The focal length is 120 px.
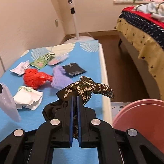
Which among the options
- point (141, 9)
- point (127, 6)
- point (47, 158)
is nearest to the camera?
point (47, 158)

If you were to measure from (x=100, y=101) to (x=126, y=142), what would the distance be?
0.24 meters

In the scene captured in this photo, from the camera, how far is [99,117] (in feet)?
0.88

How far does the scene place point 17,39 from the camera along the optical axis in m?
0.60

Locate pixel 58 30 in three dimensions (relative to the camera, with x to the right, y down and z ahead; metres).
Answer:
(-0.288, -0.634, 1.326)

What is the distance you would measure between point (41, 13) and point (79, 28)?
75.0 cm

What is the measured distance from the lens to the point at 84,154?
21.1 centimetres

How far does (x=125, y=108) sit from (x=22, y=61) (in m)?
0.56

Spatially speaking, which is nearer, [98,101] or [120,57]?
[98,101]

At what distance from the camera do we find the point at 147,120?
1.156 ft

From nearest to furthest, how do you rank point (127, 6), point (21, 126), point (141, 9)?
point (21, 126) < point (141, 9) < point (127, 6)

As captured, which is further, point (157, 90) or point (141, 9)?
point (141, 9)

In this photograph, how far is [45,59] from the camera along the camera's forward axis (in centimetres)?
53.8

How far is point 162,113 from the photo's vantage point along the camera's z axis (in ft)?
1.02

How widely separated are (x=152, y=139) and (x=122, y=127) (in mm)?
170

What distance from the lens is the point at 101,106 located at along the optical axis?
293 millimetres

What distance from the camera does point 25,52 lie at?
2.180 ft

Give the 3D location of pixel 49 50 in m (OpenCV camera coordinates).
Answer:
(-0.184, -0.177, 0.625)

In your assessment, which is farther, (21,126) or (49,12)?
(49,12)

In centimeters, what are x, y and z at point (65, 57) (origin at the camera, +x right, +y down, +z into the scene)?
(-7.6, -11.0, 52.5)

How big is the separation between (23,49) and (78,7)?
1.08 meters

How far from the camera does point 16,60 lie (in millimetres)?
598

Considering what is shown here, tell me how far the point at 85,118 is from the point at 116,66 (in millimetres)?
1002
